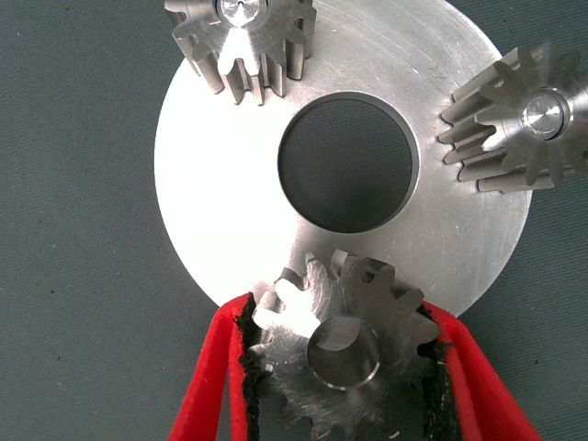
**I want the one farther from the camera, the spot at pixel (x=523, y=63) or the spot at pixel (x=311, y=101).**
the spot at pixel (x=311, y=101)

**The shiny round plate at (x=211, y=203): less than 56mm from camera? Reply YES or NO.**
NO

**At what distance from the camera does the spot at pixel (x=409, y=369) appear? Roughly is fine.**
73mm

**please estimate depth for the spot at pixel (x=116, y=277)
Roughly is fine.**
128mm

